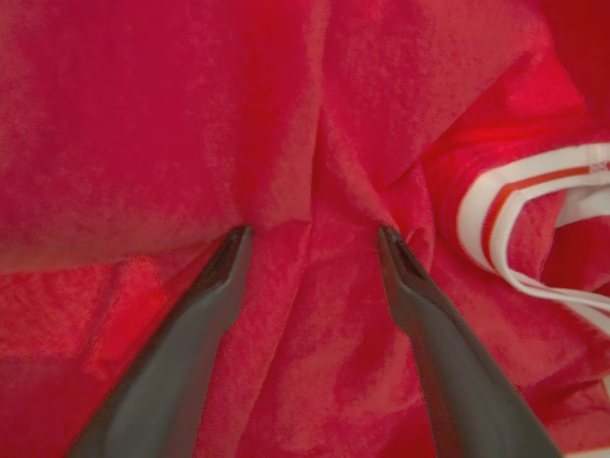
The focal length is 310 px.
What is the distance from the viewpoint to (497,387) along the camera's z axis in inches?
2.31

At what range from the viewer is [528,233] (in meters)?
0.11

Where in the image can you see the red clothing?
(293, 128)

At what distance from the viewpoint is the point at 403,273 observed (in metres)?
0.09

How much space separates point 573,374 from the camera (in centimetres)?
12.4

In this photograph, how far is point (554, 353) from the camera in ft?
0.40

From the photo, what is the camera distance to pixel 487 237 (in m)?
0.11
